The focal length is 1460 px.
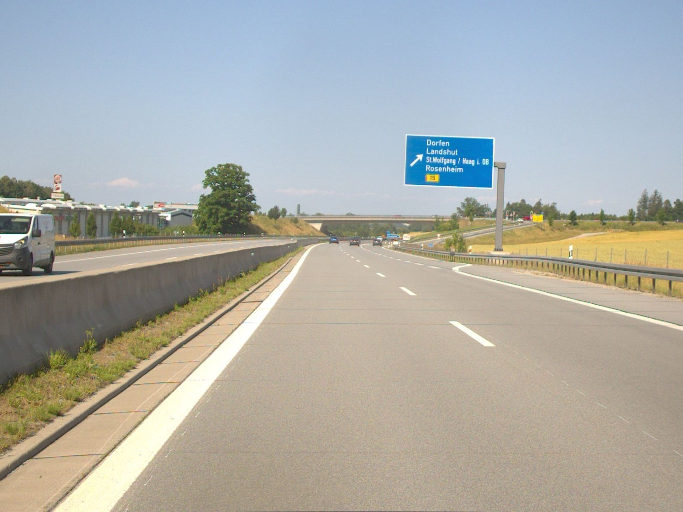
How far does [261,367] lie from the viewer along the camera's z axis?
16.7 meters

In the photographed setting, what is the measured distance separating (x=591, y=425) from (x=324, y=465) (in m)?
3.13

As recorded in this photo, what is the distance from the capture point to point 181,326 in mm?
23172

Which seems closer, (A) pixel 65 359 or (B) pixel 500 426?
(B) pixel 500 426

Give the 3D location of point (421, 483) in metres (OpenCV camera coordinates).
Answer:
(0.49, 1.39, 9.02)

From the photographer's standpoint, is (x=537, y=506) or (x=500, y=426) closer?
(x=537, y=506)

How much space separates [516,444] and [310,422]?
1989 millimetres

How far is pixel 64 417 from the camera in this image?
1187cm

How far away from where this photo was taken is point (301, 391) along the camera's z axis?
14.2 m

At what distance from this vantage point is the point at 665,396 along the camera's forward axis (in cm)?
1406

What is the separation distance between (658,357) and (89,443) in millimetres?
9704

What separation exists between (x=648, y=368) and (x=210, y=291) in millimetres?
16722

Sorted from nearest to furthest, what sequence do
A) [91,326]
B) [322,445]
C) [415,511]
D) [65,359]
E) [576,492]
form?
[415,511] → [576,492] → [322,445] → [65,359] → [91,326]

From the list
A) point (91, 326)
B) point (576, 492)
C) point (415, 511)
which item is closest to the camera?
point (415, 511)

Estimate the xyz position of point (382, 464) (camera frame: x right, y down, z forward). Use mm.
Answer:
(273, 1382, 9742)

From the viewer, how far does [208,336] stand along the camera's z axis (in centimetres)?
2216

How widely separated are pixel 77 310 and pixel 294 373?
292cm

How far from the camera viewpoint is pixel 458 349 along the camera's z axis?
1940 centimetres

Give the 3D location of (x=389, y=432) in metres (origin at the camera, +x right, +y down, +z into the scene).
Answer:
(0.37, 1.36, 11.39)

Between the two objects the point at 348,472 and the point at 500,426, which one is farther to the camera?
the point at 500,426

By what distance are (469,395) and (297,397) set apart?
65.9 inches

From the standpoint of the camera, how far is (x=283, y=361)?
17.5 m

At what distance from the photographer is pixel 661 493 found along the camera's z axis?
875 centimetres
